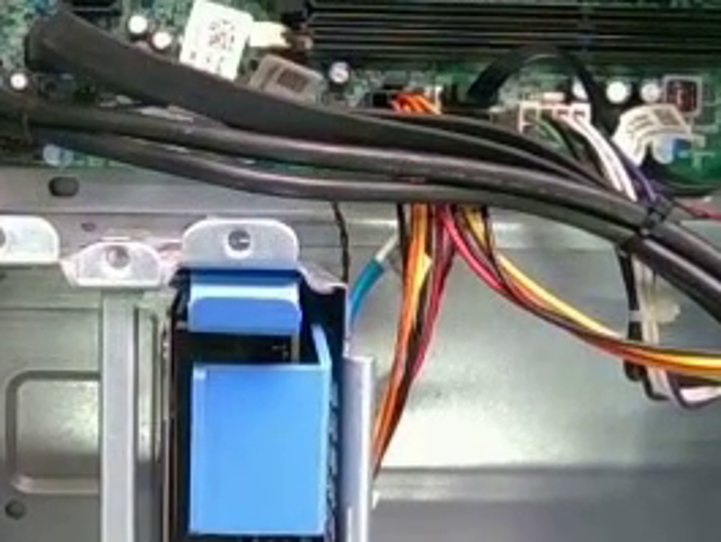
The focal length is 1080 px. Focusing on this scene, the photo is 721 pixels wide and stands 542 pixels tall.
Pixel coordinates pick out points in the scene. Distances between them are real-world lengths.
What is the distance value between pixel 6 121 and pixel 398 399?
11.6 cm

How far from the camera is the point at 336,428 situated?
0.566ft

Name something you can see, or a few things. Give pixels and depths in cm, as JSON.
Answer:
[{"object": "blue carrier", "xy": [257, 412], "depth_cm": 16.1}]

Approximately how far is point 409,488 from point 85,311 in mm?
110

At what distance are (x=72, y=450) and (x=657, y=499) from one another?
178 millimetres

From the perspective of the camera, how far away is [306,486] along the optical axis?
0.531 feet

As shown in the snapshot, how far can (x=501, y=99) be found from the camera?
11.67 inches

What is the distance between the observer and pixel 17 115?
250 mm

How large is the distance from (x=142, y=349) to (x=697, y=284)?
0.14 meters

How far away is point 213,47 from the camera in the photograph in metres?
0.28

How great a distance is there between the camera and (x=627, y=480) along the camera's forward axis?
13.24 inches

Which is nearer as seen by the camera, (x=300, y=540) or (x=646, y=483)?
(x=300, y=540)

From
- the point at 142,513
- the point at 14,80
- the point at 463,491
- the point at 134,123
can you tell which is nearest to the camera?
the point at 142,513

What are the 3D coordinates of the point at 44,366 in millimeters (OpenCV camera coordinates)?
(-93, 28, 308)

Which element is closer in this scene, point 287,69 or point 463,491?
point 287,69

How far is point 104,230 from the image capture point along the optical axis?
0.30 meters

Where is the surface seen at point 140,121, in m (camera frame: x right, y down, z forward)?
(-0.048, -0.032, 0.229)

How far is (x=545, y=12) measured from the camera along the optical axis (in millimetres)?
298
